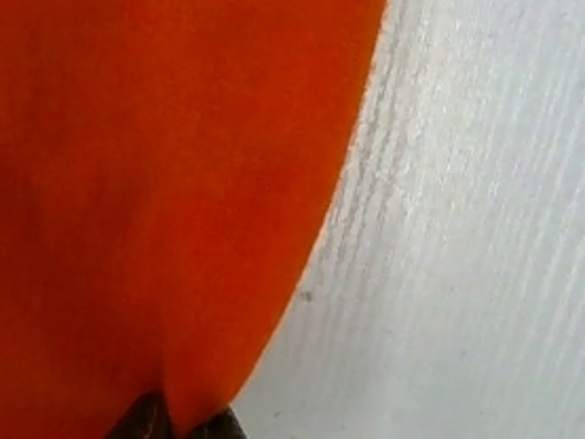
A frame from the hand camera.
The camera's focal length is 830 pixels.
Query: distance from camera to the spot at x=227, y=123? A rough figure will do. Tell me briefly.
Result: Roughly 131 mm.
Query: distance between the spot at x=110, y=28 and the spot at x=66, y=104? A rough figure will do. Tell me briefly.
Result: Roughly 13 mm.
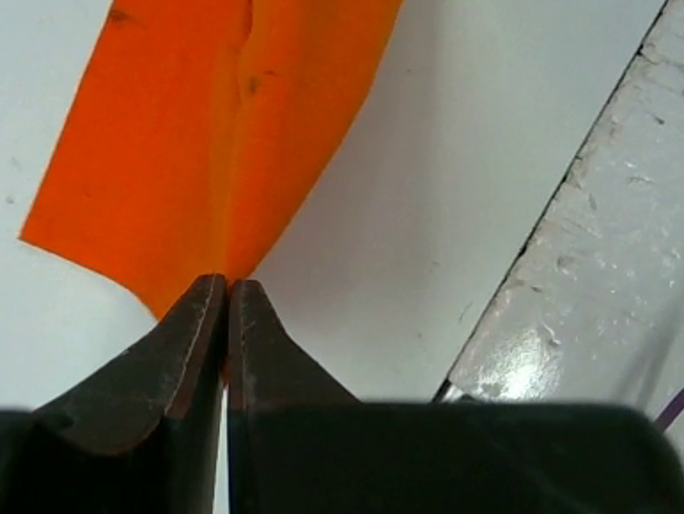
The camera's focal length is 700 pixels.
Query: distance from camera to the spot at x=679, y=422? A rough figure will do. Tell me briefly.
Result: Roughly 442 mm.
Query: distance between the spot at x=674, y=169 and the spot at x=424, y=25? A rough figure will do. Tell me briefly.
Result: Roughly 183 mm.
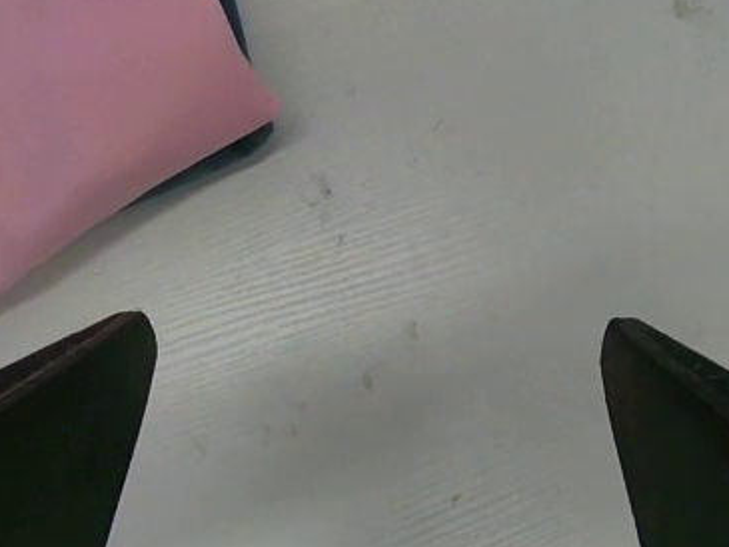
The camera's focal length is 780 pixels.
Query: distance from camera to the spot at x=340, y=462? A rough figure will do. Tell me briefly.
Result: Roughly 339 mm.
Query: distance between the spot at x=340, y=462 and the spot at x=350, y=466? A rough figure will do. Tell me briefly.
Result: Roughly 5 mm.
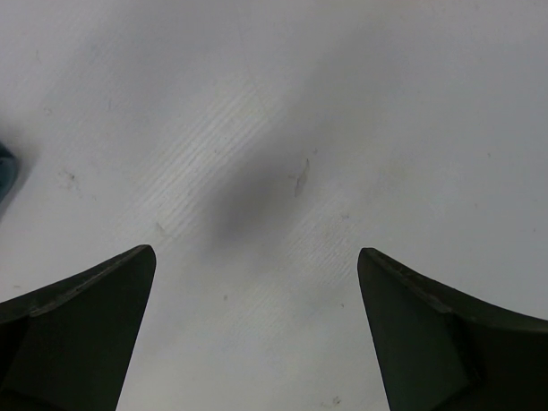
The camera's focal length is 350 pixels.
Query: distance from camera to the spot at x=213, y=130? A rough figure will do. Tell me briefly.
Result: Roughly 253 mm.
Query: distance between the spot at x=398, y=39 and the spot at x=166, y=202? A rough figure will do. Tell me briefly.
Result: Roughly 205 mm.
